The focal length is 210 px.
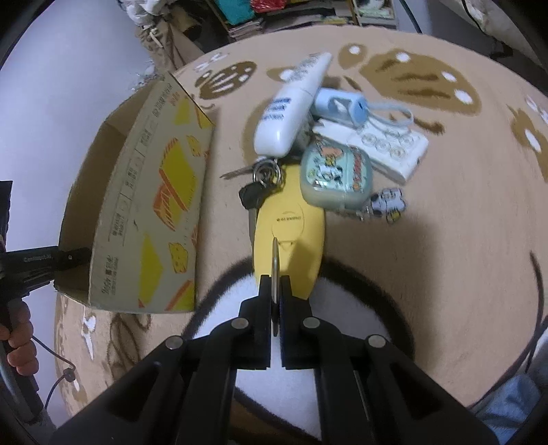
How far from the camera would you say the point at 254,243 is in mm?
166

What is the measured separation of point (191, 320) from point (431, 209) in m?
0.235

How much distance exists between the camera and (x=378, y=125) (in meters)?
0.157

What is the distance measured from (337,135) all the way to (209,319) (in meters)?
0.207

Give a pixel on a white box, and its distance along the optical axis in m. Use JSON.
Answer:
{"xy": [383, 147], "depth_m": 0.148}

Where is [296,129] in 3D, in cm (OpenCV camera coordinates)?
(2.0, -8.3, 16.5)

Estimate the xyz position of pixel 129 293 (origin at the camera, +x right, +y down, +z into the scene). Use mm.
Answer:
(-99, 45, 117)

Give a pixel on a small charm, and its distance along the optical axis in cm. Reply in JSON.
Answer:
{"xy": [387, 202], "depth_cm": 14.8}

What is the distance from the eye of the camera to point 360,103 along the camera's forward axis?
14.5 cm

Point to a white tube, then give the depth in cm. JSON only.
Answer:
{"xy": [291, 109], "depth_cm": 15.9}

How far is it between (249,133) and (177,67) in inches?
46.24

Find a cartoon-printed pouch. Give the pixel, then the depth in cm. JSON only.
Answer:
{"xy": [337, 174], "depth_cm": 14.5}

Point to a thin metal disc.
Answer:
(274,270)

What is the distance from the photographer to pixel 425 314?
111mm

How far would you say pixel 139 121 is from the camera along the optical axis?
0.440 feet

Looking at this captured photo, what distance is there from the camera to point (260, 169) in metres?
0.179

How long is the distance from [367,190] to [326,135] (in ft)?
0.249

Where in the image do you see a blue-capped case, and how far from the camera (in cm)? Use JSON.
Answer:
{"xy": [338, 104], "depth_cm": 15.8}

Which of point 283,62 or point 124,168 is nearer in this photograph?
point 124,168

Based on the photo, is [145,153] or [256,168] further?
[256,168]

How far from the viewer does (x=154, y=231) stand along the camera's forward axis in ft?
0.492

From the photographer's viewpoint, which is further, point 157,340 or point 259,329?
point 157,340

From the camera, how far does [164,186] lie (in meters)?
0.166
